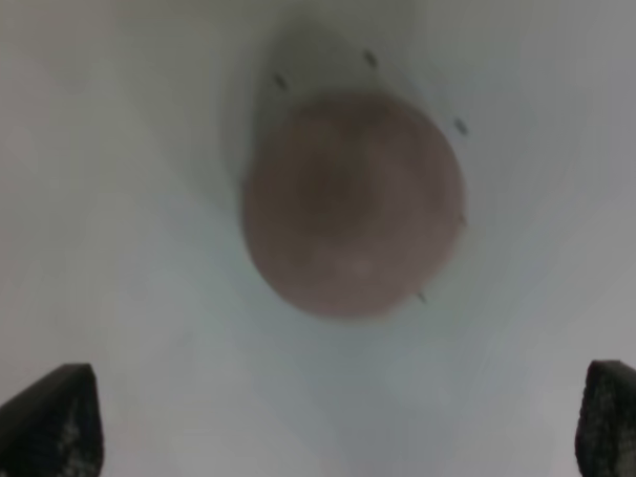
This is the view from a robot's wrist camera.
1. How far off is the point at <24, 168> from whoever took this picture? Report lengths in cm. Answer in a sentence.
In this image, the depth of the point at <24, 168> is roughly 19.8 cm.
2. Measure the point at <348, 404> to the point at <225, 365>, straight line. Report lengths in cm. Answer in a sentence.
The real-world distance between the point at <348, 404> and the point at <225, 365> is approximately 4.2 cm.
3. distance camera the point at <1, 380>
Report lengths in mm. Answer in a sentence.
The distance from the camera to the point at <1, 380> is 215 mm.
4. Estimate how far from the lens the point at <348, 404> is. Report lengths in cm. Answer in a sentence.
Relative to the camera, the point at <348, 404> sits at a depth of 20.6 cm.
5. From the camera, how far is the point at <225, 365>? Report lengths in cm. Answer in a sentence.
The estimated depth of the point at <225, 365> from the camera is 20.7 cm.
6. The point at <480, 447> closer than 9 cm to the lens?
Nope.
